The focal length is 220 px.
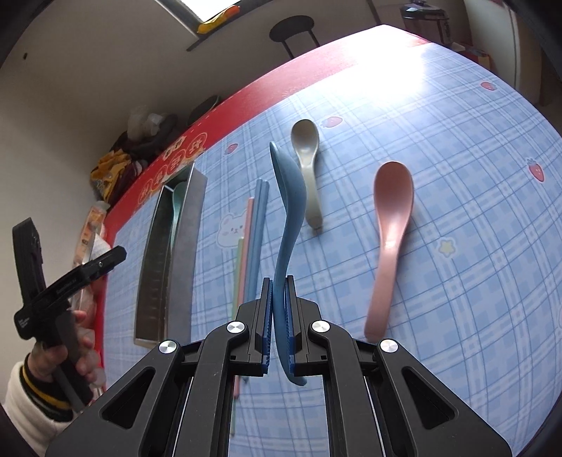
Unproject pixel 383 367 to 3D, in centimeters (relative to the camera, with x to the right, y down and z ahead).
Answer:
(3.4, 4.3, 5.5)

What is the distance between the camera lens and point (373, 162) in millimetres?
201

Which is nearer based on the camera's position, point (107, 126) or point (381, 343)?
point (381, 343)

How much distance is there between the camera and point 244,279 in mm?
221

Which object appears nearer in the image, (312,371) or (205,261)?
(312,371)

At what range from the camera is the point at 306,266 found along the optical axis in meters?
0.196

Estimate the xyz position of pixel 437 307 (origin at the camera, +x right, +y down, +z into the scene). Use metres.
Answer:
(0.121, 0.055, 0.123)

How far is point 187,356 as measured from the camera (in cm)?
6.8

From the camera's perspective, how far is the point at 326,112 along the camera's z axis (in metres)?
0.269

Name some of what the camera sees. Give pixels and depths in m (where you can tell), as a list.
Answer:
- grey spoon [308,165]: 0.220 m
- pink spoon [390,225]: 0.155 m
- blue spoon [288,197]

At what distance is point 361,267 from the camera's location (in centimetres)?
16.9

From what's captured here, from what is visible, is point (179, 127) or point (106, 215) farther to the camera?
point (179, 127)

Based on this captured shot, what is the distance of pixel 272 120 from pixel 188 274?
0.272 metres

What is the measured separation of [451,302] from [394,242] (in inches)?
2.70

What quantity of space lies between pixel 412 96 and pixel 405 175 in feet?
0.508

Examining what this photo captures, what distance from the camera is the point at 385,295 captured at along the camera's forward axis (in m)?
0.134

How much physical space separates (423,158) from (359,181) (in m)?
0.074

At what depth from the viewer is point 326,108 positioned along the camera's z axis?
273mm
